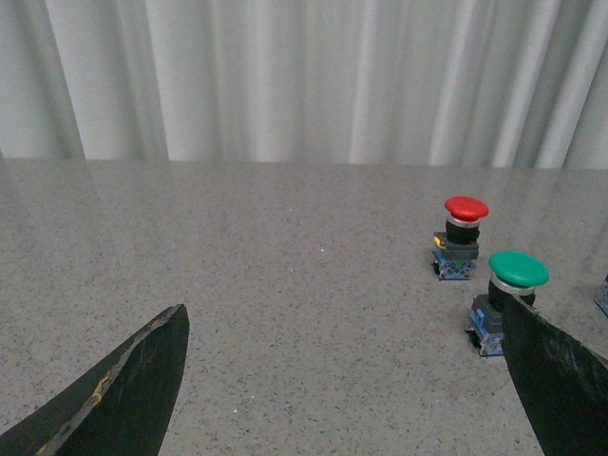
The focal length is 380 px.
- how much farther the red button at (459, 236) is than the green button at (513, 286): 0.092 m
- which farther the point at (228, 92) or the point at (446, 329): the point at (228, 92)
- camera depth of the point at (157, 276): 0.373 m
